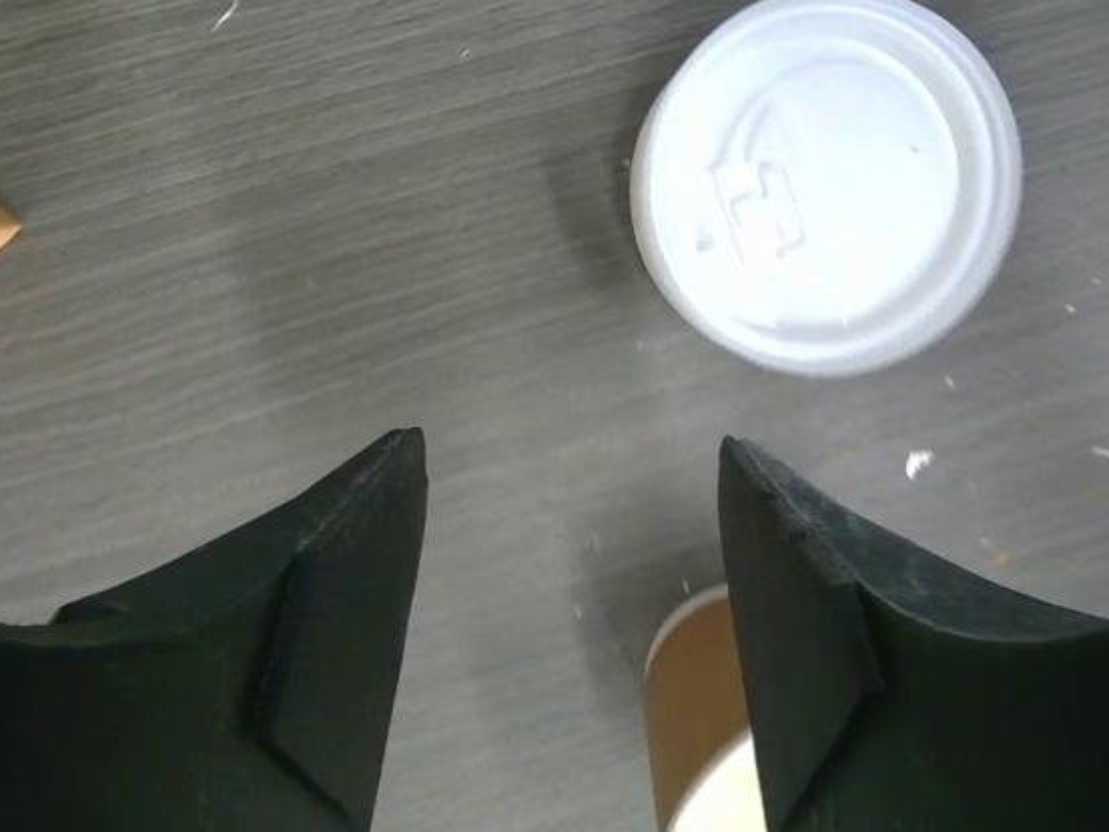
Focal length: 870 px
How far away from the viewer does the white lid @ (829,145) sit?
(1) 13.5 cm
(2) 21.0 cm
(2)
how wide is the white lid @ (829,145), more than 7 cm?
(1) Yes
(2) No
(1)
